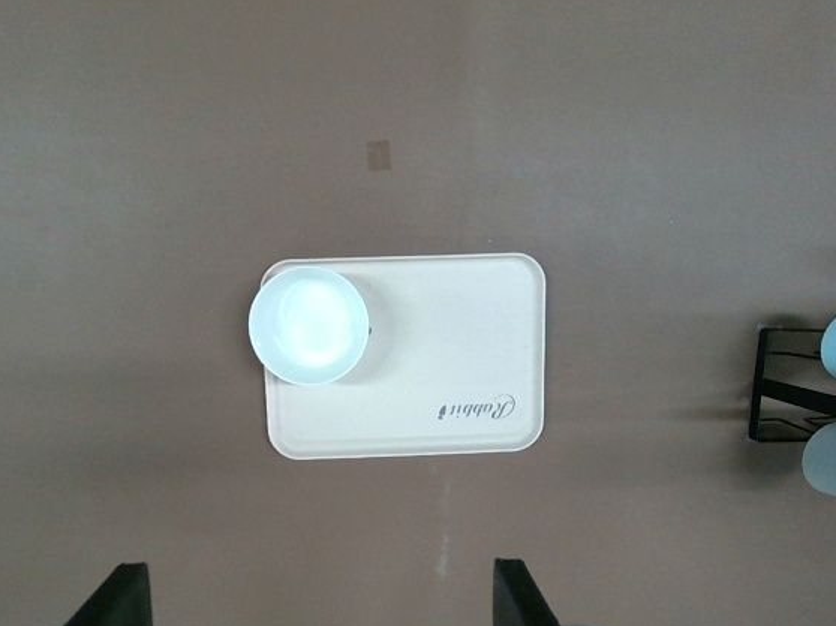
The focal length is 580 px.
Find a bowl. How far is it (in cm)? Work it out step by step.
Position in the image: (307, 312)
Endpoints: (249, 326), (369, 326)
Size in the image = 369 - 249 = 120 px
Actual size ≈ 12.1 cm
Depth = focal length × actual size / size in the image = 580 × 12.1 / 120 = 58.5 cm
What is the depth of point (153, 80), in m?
0.591
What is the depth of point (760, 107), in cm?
60.9
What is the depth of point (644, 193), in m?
0.619
